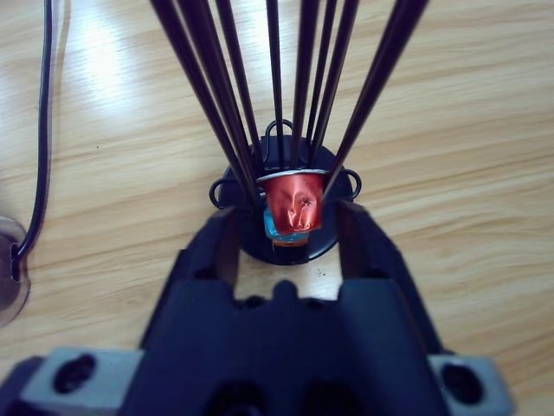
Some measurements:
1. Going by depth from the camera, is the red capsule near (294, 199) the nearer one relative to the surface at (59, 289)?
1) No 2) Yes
2
